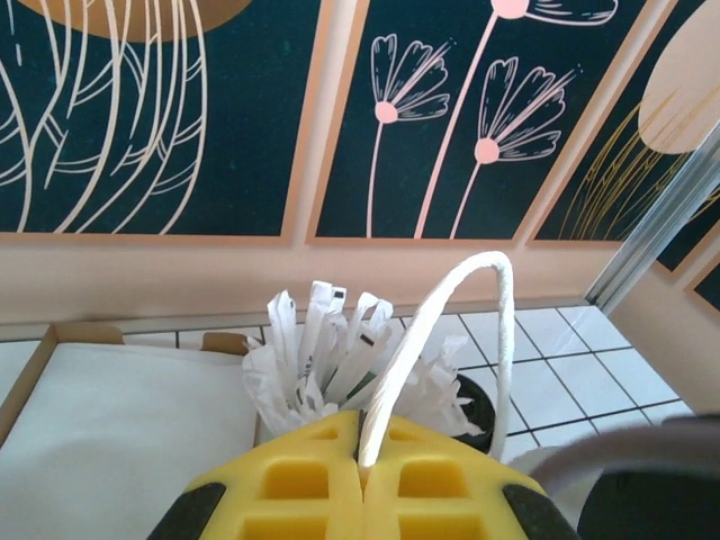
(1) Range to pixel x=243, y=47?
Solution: I'd estimate 0.385 m.
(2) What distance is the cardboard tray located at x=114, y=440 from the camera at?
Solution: It's roughly 0.382 m from the lens.
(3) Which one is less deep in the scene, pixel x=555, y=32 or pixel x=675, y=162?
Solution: Pretty sure it's pixel x=555, y=32.
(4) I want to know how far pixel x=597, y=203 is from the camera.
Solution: I'd say 0.673 m.
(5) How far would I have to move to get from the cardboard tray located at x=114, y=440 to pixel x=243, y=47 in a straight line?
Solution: Just about 0.359 m.
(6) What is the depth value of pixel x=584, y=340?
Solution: Its depth is about 0.709 m.
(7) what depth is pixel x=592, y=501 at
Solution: 0.123 m.
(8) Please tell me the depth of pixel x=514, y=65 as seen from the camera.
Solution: It's roughly 0.476 m from the lens.
